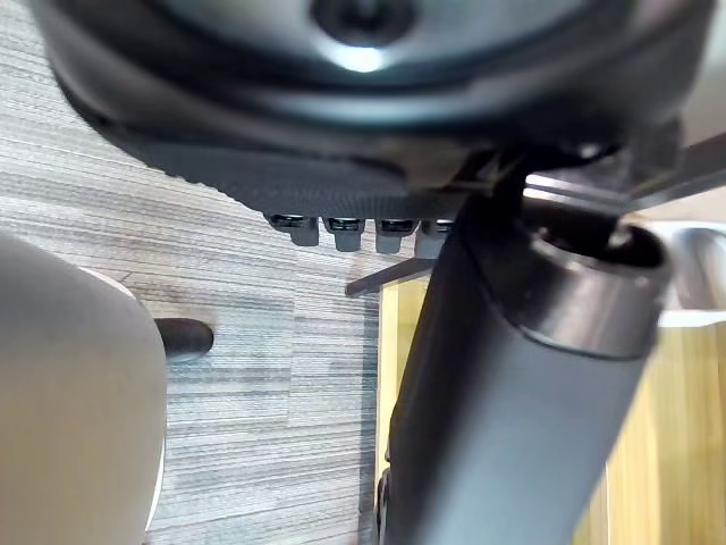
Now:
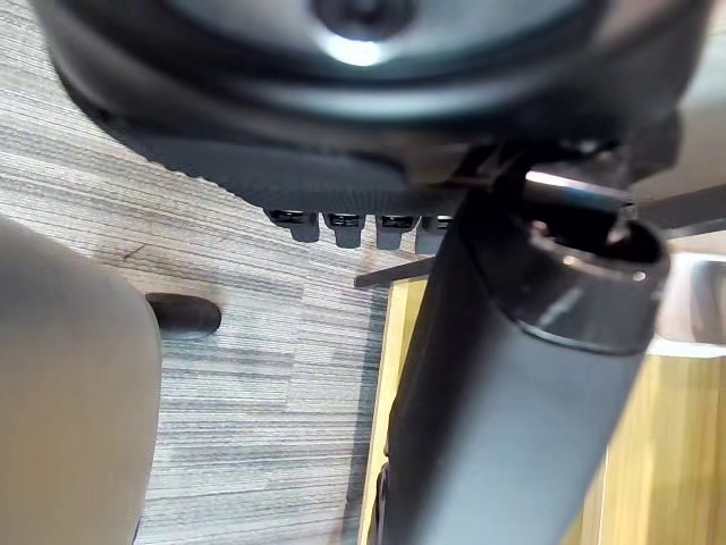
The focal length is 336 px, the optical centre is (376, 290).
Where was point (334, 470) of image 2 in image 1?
[342, 482]
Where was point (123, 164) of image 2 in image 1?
[103, 195]
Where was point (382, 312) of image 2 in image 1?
[375, 318]
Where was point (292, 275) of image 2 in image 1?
[281, 289]
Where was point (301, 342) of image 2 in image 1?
[296, 355]
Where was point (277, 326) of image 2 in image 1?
[271, 341]
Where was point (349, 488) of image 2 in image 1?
[361, 499]
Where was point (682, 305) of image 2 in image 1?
hidden
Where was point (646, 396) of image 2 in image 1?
hidden
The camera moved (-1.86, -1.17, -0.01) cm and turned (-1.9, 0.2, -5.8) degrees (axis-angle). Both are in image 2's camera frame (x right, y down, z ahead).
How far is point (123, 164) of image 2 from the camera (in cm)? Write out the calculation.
Same point in image 1: (103, 195)
Lens distortion: small
With the camera's turn undone = (103, 195) rotated by (1.9, -0.2, 5.8) degrees = (110, 155)
Shift in x = 110 - 123 = -13 px
Pixels from centre = 110 - 376 = -266 px
Depth = (focal length * move right - pixels from centre * move ahead) / shift = (336 * (-1.86) - (-266) * (-0.01)) / (-13) = (-624.96 - 2.66) / (-13) = -627.62 / (-13) = 48.3 cm
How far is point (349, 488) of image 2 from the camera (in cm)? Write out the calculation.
Same point in image 1: (361, 499)
Lens distortion: small
With the camera's turn undone = (361, 499) rotated by (1.9, -0.2, 5.8) degrees = (340, 481)
Shift in x = 340 - 349 = -9 px, too small to triangulate
Estimated depth ≈ 65.1 cm
